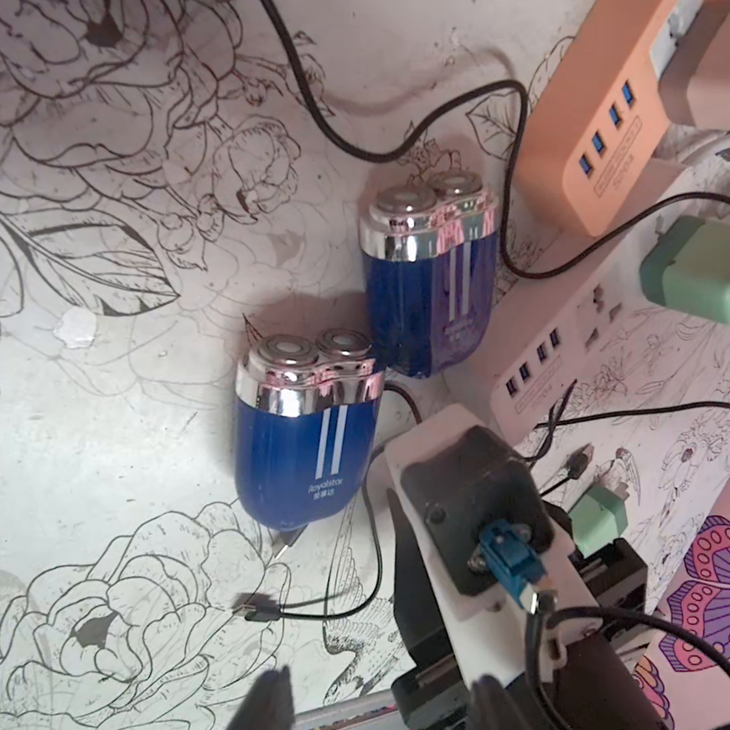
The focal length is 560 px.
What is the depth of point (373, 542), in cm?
29.9
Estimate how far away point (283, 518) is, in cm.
21.0
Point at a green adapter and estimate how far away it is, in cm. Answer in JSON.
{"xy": [708, 259], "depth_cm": 27.4}
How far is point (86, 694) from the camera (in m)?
0.227
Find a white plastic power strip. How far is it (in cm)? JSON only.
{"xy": [552, 325], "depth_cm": 26.6}
